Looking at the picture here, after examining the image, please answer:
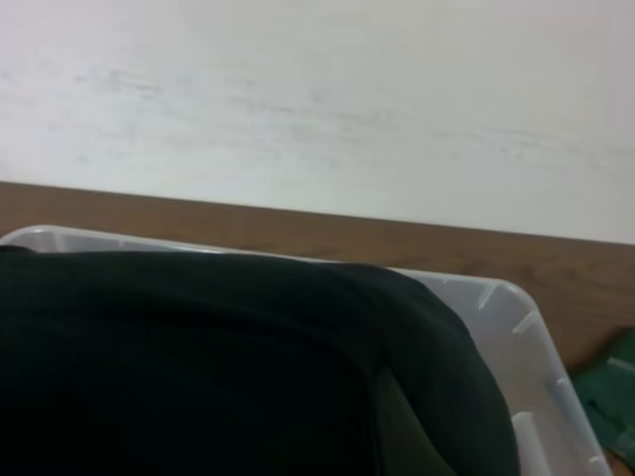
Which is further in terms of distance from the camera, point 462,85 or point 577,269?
point 577,269

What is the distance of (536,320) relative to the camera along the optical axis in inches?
12.44

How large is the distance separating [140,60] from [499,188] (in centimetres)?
44.1

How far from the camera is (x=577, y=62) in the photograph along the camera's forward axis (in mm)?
442

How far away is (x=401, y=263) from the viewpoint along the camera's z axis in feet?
1.718

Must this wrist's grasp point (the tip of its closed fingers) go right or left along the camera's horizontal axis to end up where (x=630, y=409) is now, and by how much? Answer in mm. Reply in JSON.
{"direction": "right", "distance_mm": 285}

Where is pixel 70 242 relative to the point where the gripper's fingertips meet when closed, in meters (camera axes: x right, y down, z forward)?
(-0.168, -0.031, 0.197)

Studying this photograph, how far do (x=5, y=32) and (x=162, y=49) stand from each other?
135 millimetres

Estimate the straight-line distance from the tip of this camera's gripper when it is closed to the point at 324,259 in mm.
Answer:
411

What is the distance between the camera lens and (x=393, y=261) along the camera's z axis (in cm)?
52.5

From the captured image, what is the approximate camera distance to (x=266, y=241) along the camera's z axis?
51.2 centimetres

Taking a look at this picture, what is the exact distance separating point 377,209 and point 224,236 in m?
0.200

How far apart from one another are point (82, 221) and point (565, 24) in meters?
0.547

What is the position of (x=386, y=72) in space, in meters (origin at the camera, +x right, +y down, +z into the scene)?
(0.072, -0.170, 0.439)

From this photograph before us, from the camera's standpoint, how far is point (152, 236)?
1.600 ft

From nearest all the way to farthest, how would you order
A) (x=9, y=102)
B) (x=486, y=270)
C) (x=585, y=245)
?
(x=9, y=102)
(x=486, y=270)
(x=585, y=245)

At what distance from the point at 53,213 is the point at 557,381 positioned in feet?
1.679

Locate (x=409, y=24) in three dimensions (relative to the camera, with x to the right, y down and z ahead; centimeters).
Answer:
(8.9, -20.5, 40.8)

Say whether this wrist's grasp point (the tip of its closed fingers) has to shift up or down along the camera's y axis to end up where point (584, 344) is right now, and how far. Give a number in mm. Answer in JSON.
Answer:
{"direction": "down", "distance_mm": 89}

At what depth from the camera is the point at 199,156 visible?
49.6cm

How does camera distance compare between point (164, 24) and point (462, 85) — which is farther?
point (462, 85)

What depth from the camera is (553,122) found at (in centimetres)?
48.9

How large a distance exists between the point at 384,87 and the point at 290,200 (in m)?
0.180

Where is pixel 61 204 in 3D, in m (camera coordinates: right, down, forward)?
(-0.290, -0.038, 0.495)

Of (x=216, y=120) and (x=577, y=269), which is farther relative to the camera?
(x=577, y=269)

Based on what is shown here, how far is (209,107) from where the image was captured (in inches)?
17.94

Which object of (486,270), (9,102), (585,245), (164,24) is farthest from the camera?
(585,245)
